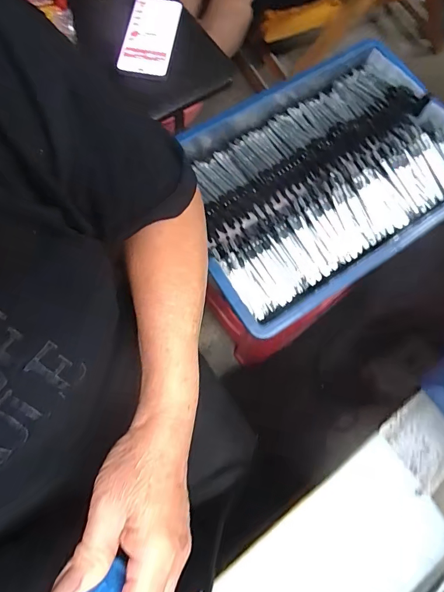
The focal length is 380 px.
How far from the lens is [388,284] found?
0.965 metres

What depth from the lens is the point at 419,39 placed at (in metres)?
1.195

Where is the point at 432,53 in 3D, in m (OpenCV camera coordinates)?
(0.687, -0.798, 1.213)

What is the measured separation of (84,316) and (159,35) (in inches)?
20.31

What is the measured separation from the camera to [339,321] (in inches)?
39.97

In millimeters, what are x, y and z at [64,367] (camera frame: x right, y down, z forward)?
(-99, 43, 241)

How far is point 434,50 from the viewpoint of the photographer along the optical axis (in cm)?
120.6

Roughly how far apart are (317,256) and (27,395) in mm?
409

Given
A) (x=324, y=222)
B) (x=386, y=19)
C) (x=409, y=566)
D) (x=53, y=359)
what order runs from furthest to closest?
(x=386, y=19) > (x=324, y=222) > (x=409, y=566) > (x=53, y=359)

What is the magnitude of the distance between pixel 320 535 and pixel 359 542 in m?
0.029

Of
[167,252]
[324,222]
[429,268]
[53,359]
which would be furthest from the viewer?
[429,268]

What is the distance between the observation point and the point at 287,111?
57.1 centimetres

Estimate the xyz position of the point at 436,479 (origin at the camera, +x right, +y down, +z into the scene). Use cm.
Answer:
(17.9, 15.1, 34.9)

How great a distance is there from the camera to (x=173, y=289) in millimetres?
287

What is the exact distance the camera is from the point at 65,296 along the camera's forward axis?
0.218 m

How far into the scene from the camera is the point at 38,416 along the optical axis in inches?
9.39

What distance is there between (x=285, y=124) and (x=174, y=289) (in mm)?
403

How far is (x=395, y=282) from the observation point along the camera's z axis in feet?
3.120

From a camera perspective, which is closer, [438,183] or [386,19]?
[438,183]

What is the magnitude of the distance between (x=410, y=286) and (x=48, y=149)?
920 mm

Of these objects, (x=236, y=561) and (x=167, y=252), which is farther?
(x=236, y=561)

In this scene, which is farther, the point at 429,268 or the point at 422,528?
the point at 429,268

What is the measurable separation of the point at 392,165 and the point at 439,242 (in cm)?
45.6
